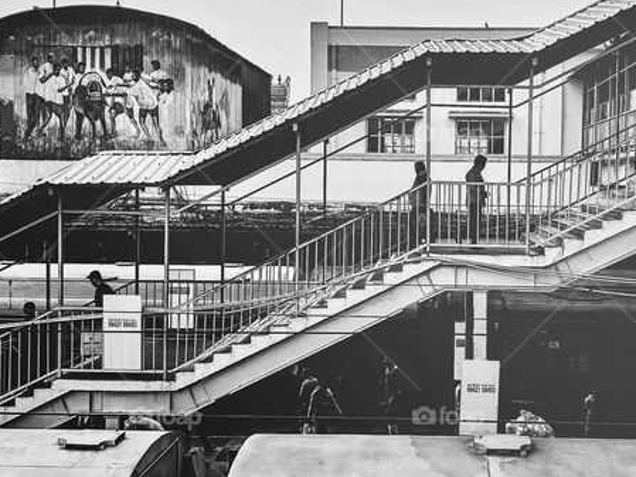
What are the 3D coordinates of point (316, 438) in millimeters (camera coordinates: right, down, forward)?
(5, 2079, 9218)

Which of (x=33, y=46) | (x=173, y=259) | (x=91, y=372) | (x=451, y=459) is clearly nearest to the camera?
(x=451, y=459)

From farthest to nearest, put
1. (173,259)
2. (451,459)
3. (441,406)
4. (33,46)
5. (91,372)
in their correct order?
(33,46) > (173,259) > (441,406) > (91,372) > (451,459)

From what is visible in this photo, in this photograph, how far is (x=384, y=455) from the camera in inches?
339

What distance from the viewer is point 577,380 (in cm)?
1858

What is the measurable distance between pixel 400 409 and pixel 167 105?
22353 millimetres

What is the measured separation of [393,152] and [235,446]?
21626 millimetres

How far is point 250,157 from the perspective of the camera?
14.9 m

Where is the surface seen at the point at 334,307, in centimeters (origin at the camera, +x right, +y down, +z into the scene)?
(28, 103, 1309)

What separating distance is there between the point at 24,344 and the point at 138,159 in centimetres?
485

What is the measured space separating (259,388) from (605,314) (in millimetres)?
7888

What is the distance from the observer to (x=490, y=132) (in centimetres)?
3385

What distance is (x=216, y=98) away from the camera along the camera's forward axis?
3864 centimetres

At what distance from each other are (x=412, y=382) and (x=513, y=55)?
770 cm

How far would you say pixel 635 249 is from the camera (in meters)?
12.5

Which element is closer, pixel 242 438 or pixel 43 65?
pixel 242 438

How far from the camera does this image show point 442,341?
19.6 m

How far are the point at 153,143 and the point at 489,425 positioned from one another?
2705 centimetres

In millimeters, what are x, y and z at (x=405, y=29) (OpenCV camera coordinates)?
(4094, -9696, 40014)

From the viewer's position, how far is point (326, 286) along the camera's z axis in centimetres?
1318

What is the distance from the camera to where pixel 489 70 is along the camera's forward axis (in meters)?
14.0

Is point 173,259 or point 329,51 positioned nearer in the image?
point 173,259

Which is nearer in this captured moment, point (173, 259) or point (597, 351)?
point (597, 351)
